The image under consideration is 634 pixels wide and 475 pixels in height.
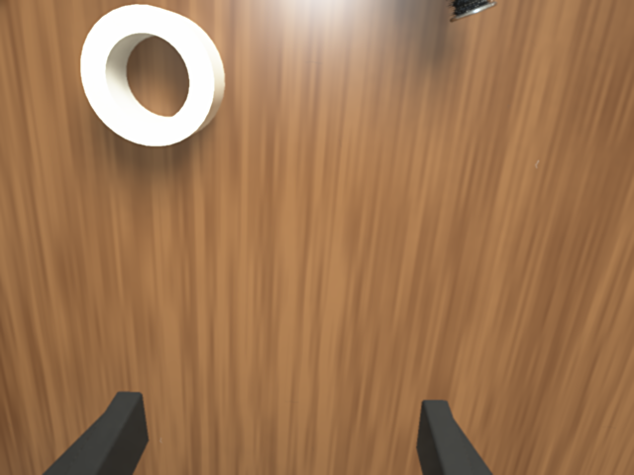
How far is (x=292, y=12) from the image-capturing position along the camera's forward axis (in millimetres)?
178

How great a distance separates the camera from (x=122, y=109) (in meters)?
0.176

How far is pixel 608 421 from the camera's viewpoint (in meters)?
0.243

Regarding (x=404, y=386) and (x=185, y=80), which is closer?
(x=185, y=80)

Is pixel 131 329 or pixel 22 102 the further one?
pixel 131 329

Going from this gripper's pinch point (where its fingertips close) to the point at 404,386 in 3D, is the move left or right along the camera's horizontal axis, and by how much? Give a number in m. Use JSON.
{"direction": "right", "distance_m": 0.056}

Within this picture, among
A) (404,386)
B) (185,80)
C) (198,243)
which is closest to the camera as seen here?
(185,80)

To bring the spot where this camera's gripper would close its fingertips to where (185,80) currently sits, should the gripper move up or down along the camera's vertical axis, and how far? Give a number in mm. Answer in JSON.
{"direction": "up", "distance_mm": 116}

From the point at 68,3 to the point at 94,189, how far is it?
0.075 m

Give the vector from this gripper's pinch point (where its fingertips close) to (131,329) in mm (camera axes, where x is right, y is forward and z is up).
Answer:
(-84, 103, 5)

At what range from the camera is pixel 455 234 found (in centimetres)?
20.9

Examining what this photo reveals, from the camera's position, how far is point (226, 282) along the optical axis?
22.1cm

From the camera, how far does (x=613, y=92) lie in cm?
18.5

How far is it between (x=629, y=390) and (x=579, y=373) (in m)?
0.029

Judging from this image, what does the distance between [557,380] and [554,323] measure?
35mm

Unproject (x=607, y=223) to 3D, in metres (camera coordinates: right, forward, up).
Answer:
(0.130, 0.205, 0.006)

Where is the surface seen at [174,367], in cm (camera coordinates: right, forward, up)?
(-7.4, 24.0, -6.8)

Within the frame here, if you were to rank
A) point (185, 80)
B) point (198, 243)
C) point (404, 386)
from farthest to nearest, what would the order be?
point (404, 386)
point (198, 243)
point (185, 80)

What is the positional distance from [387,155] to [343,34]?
52 millimetres

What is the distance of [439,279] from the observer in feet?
0.712

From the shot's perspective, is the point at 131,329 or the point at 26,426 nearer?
the point at 131,329

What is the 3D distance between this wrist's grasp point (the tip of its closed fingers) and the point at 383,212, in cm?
10.7

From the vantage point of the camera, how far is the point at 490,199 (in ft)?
0.664

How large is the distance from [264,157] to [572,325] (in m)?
0.168

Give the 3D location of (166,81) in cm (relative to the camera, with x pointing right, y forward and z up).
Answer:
(-6.2, 18.9, 6.4)

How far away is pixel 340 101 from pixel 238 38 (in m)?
0.048

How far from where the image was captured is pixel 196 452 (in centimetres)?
26.0
